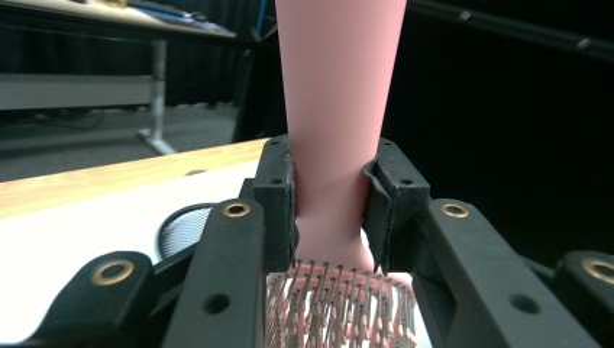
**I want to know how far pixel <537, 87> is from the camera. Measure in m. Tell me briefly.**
In this image, the depth of pixel <537, 87> is roughly 0.964 metres.

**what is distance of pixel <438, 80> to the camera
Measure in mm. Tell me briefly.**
In this image, the depth of pixel <438, 80> is roughly 1138 millimetres.

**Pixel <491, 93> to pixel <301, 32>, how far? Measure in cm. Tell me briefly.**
From pixel <491, 93> to pixel <301, 32> it is 117.4 centimetres.

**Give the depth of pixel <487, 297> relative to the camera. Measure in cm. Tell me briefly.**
The distance between the lens and pixel <487, 297> is 5.3 centimetres.

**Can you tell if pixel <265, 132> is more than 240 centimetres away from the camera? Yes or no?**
No

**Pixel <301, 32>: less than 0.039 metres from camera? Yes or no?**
No

